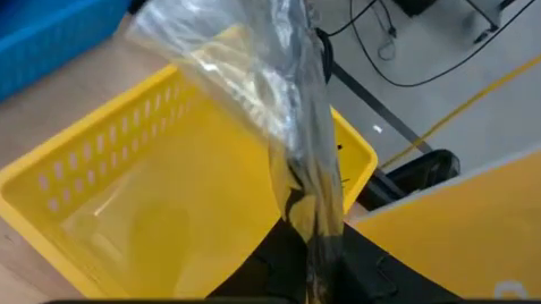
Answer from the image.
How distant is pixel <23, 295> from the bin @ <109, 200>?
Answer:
0.056 meters
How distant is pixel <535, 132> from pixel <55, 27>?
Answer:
2.701 meters
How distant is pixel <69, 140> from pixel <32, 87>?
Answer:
0.084 meters
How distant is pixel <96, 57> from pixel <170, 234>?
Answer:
0.119 meters
